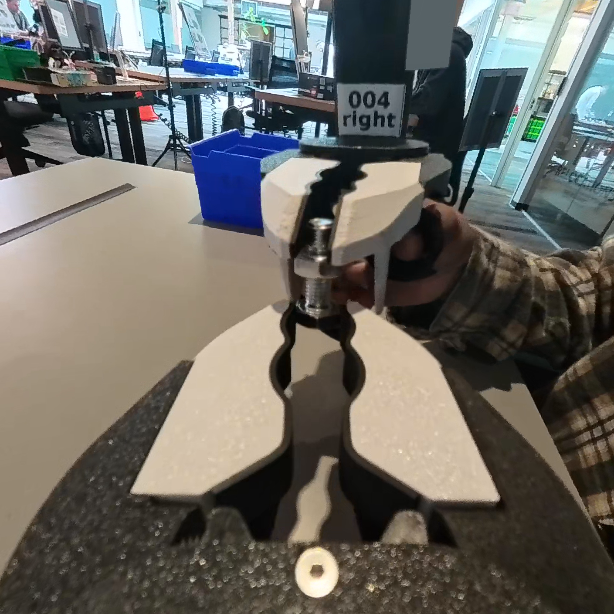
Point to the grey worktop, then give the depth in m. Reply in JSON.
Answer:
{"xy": [38, 320], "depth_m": 0.320}

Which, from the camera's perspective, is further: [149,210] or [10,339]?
[149,210]

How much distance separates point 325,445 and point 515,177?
17.867ft

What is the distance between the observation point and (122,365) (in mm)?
283

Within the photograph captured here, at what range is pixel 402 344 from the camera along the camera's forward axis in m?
0.101

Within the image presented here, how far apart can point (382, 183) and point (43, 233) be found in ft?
1.604

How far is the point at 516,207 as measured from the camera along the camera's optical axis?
3.883m

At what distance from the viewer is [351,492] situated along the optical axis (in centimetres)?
7.3

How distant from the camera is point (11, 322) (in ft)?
1.027

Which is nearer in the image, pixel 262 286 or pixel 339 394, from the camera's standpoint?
pixel 339 394

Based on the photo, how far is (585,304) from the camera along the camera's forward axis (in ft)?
1.030

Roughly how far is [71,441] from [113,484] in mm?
202

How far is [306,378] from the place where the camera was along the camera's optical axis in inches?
11.45

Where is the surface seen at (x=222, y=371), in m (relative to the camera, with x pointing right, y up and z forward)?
(-0.021, -0.017, 0.090)

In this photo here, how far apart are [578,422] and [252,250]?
41.1cm

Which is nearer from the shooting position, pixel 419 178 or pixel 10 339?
pixel 419 178

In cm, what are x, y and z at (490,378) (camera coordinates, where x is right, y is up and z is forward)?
(17.1, -6.7, 31.5)

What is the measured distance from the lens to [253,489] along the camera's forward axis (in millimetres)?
66
